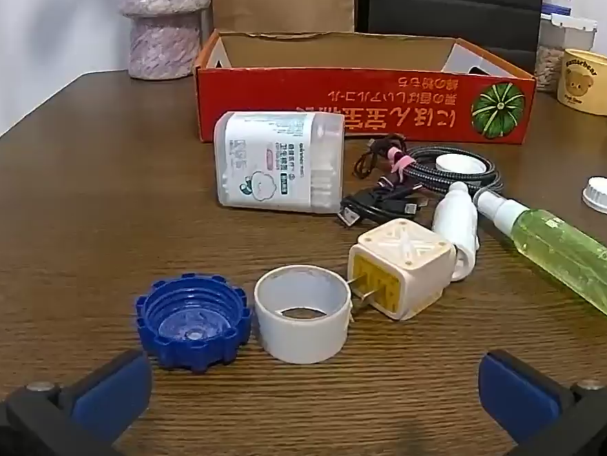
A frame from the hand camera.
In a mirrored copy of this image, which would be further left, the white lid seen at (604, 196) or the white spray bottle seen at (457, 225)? the white lid
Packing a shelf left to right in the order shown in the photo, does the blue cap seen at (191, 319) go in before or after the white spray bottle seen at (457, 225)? before
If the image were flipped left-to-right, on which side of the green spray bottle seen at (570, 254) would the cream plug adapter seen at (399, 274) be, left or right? right
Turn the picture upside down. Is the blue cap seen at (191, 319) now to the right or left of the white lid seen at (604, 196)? right
